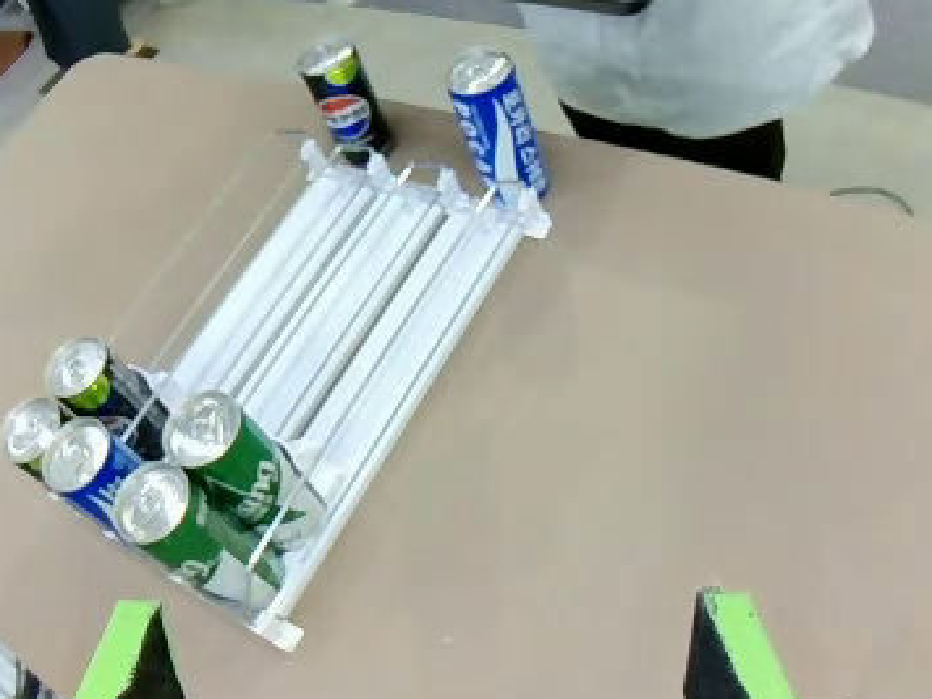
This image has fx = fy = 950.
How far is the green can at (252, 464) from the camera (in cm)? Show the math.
Physical size ≈ 5.1 cm
Opposite edges: (215, 502), (275, 443)
Size in pixels = √((275 − 215)² + (502 − 443)²) = 84 px
Distance from the camera = focal length × physical size / size in pixels = 950 × 5.1 / 84 = 57.7 cm
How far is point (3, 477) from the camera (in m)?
0.764
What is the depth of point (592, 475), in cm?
61.3
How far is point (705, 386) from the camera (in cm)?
62.5
